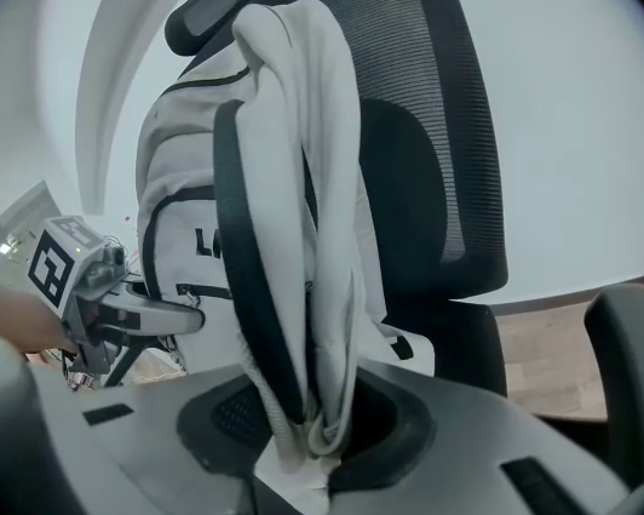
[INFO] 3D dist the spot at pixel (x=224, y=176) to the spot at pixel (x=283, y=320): 6.7 cm
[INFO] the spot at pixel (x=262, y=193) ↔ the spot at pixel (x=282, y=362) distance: 7.5 cm
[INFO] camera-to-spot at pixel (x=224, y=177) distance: 6.8 cm
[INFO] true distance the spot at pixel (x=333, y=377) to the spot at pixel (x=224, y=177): 10.4 cm
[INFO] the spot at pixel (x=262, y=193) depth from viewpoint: 7.2 cm
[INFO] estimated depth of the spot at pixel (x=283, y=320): 7.5 cm
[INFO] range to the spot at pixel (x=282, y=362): 7.5 cm
